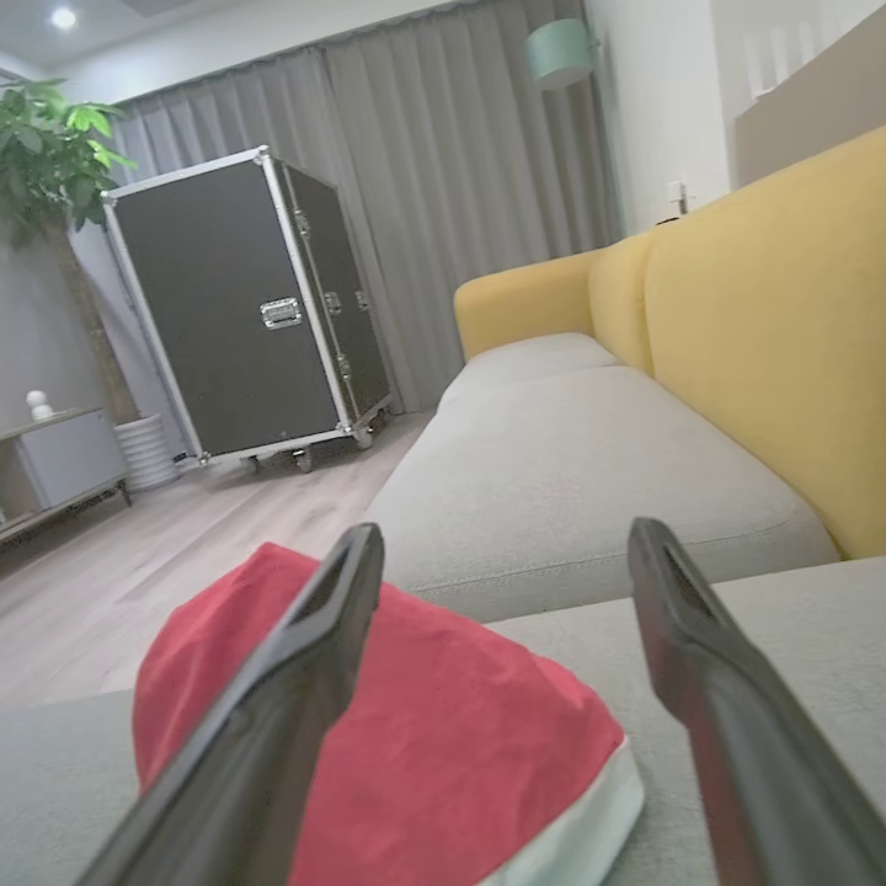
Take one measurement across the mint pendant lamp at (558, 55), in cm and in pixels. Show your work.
Real size ≈ 28.7 cm
Opposite edges: (528, 61), (591, 49)
Apparent size = √((591 − 528)² + (61 − 49)²) = 64 px
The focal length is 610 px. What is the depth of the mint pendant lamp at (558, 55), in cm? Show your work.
Depth = focal length × real size / apparent size = 610 × 28.7 / 64 = 273.5 cm
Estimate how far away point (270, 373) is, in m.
2.583
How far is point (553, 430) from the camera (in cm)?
98.3
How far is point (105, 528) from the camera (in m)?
2.567
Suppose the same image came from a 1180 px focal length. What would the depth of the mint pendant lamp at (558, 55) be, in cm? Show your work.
Depth = focal length × real size / apparent size = 1180 × 28.7 / 64 = 529.2 cm
